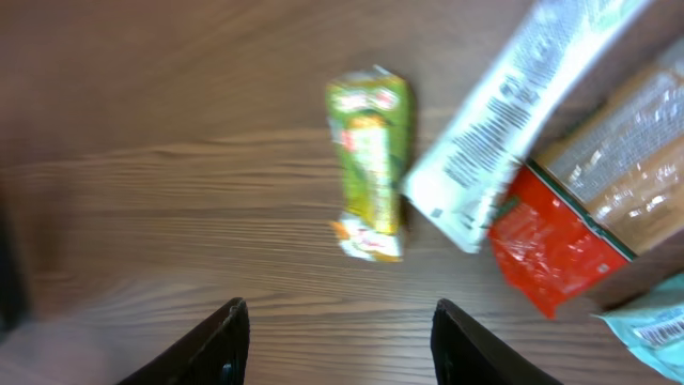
Between the point at (150, 182) and the point at (386, 289), the one closer to the camera is the point at (386, 289).
The depth at the point at (634, 242) is 20.6 cm.
The actual distance between the point at (166, 316) and the point at (439, 44) is close to 43.6 cm.
The distance between the lens and the point at (166, 316) is 43.7 cm.
The point at (439, 44) appears at a camera distance of 25.3 cm.
